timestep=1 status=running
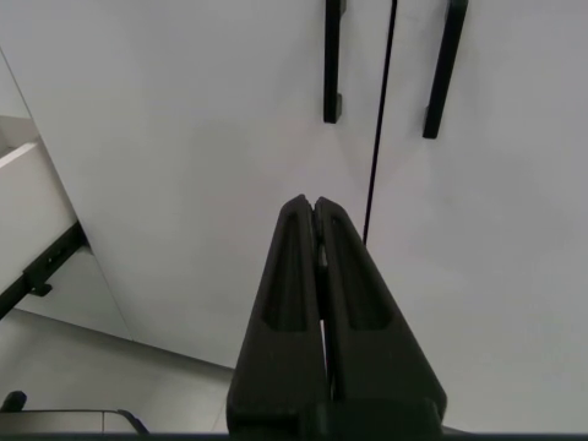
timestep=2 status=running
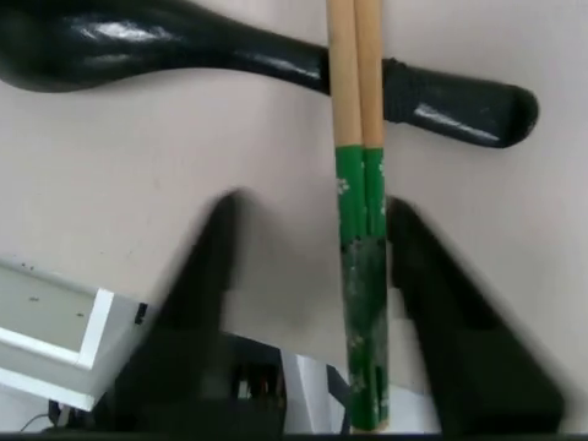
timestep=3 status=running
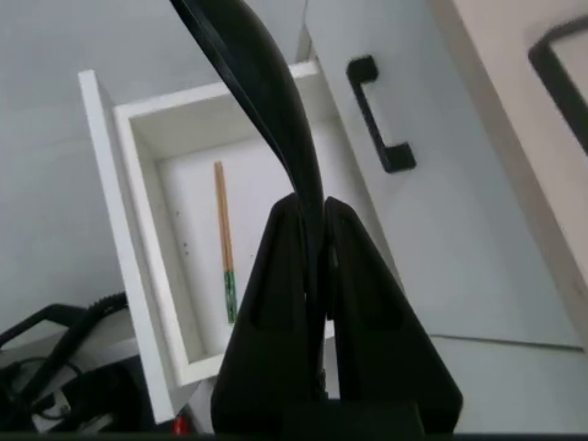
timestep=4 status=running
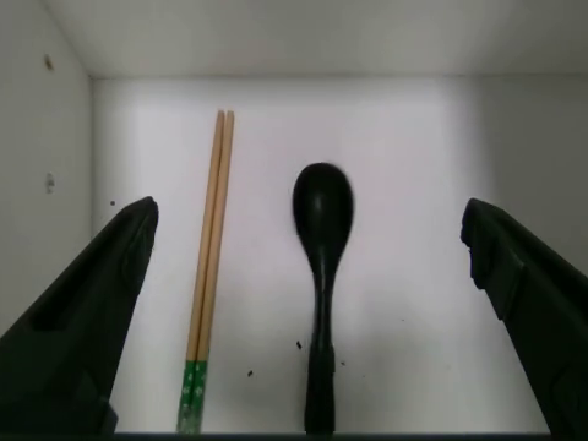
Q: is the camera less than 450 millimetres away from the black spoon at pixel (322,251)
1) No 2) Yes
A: 2) Yes
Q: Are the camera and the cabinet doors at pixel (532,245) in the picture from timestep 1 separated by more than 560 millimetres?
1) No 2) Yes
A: 1) No
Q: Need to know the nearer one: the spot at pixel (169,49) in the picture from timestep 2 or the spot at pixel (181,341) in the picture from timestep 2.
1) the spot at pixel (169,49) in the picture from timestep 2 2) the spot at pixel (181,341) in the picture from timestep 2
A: 2) the spot at pixel (181,341) in the picture from timestep 2
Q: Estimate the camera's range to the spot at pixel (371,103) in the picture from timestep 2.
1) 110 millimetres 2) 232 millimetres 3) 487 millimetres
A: 1) 110 millimetres
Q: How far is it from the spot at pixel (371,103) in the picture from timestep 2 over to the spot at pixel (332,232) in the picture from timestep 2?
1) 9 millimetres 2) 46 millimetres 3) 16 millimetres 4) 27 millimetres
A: 2) 46 millimetres
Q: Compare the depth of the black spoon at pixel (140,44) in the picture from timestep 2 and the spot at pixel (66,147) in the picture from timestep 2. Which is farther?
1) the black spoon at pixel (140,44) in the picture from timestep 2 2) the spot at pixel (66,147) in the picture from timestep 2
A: 2) the spot at pixel (66,147) in the picture from timestep 2
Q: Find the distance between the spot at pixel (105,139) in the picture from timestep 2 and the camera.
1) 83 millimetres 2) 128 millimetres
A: 2) 128 millimetres
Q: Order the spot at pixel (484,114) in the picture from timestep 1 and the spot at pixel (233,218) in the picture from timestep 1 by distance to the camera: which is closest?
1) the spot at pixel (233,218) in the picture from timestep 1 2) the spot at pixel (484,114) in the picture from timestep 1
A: 2) the spot at pixel (484,114) in the picture from timestep 1
